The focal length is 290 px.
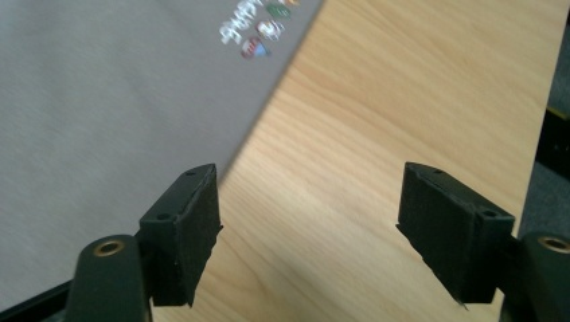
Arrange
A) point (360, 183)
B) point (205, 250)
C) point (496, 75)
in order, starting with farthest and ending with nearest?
1. point (496, 75)
2. point (360, 183)
3. point (205, 250)

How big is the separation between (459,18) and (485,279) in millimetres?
281

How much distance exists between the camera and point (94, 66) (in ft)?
0.570

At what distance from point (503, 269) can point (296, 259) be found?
0.092 m

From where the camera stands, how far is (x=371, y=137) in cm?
18.7

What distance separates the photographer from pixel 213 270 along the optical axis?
5.32 inches

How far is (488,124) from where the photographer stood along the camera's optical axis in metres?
0.213

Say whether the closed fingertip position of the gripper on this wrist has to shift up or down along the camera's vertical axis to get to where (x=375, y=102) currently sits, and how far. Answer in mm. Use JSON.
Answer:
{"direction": "up", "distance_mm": 47}

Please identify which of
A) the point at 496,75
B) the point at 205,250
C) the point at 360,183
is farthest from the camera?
the point at 496,75

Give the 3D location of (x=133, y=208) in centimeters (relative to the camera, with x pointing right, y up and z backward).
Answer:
(-7.3, -2.3, -14.1)

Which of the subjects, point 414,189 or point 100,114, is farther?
point 100,114

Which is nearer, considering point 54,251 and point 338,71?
point 54,251

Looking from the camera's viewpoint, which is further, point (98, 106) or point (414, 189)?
point (98, 106)

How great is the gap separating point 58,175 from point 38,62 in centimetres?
7.6

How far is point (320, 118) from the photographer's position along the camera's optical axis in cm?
18.7

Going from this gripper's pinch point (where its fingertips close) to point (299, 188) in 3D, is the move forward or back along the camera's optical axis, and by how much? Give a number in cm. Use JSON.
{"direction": "forward", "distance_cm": 4.9}

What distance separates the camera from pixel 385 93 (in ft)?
0.682

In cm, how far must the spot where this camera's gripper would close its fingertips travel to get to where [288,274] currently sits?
5.6

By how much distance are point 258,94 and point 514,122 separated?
193mm

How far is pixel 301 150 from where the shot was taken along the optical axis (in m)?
0.173

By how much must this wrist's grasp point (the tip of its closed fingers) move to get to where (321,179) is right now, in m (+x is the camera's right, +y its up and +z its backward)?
(0.013, -0.004, -0.055)

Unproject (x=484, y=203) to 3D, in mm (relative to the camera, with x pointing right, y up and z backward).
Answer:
(49, -11, -72)

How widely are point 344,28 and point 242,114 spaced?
12.0 cm

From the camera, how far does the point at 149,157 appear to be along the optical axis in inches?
6.06

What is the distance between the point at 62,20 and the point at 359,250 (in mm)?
229

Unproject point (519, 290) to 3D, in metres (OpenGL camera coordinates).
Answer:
(0.050, -0.027, -0.061)

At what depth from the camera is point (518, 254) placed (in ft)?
0.210
